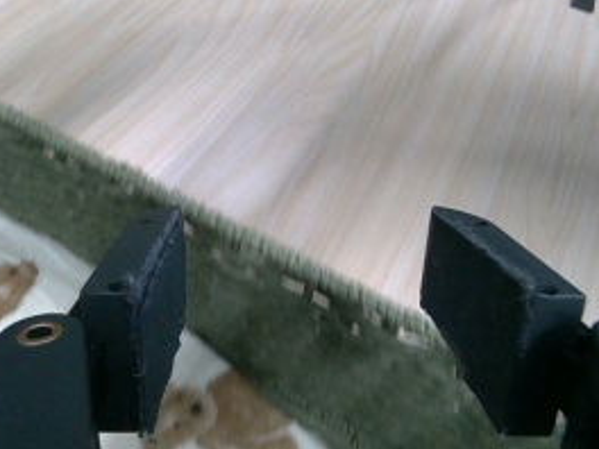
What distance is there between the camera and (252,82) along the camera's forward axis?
0.374 metres

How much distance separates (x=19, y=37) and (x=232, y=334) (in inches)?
12.25

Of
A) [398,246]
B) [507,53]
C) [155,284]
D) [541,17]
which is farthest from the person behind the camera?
[541,17]

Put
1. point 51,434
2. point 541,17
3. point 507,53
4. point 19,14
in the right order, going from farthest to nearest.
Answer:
1. point 541,17
2. point 507,53
3. point 19,14
4. point 51,434

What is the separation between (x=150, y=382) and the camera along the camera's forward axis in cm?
7.7

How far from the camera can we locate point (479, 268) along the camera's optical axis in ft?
0.287

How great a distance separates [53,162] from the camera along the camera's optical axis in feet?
0.589

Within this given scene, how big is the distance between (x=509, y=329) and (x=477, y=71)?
386 millimetres

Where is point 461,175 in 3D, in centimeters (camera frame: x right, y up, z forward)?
(11.3, 3.4, 35.3)

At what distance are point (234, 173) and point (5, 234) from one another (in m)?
0.141

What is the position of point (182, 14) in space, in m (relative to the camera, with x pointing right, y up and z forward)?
(-0.100, 0.178, 0.407)

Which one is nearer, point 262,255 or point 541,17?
point 262,255

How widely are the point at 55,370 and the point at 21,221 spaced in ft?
0.740

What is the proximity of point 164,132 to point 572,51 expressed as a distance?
1.213ft

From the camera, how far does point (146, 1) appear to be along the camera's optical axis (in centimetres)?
41.1

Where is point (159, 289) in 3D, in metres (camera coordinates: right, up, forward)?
(-0.024, -0.011, 0.083)

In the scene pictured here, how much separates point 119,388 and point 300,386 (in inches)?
6.03

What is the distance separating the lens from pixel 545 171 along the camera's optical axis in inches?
14.45

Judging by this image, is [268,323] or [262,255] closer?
[262,255]

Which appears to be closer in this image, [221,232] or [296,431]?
[221,232]

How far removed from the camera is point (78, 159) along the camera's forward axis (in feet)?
0.555

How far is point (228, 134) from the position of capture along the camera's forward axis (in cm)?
34.2

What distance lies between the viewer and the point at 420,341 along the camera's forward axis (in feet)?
0.484
